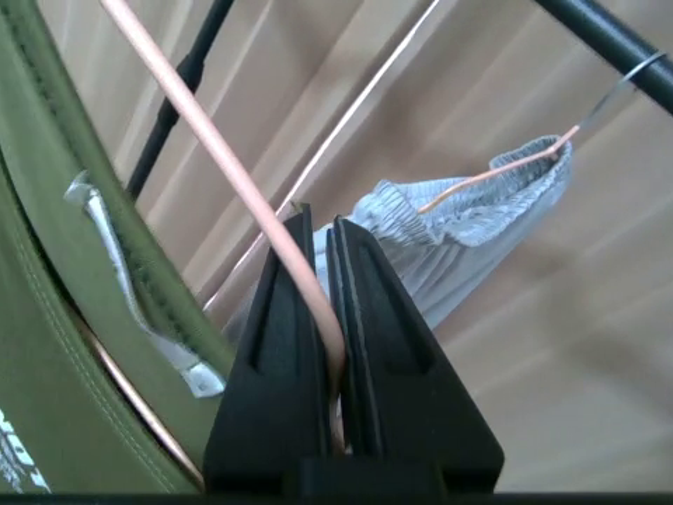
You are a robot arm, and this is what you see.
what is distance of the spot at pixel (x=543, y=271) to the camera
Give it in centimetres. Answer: 61.3cm
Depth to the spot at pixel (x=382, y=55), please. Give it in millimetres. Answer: 568mm
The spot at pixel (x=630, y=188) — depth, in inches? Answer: 20.9in
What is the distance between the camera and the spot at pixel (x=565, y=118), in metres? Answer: 0.523m
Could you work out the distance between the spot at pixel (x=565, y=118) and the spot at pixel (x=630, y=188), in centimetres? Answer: 10.6cm
